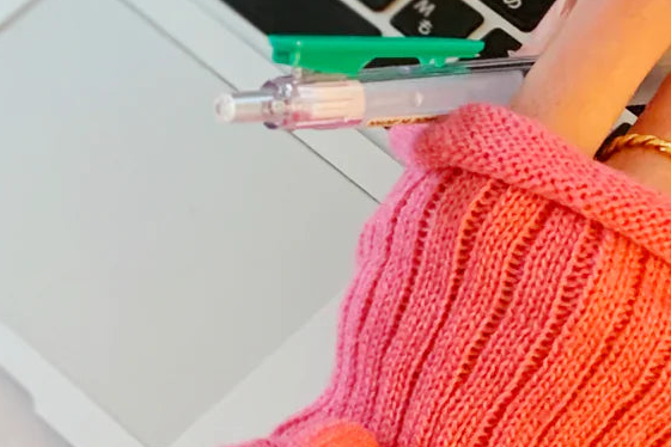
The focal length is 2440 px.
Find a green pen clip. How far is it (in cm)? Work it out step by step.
Location: (368, 50)
Endpoints: (273, 51), (483, 50)
Size in pixels = sqrt((483 - 273)^2 + (51 - 50)^2) = 210 px
Physical size: about 4.7 cm
Distance = focal length * physical size / size in pixels = 2440 * 4.7 / 210 = 54.6 cm
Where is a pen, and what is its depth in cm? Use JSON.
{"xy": [451, 86], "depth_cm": 55.5}
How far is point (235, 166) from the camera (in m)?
0.626
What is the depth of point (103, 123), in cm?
63.3
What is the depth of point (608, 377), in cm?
54.4
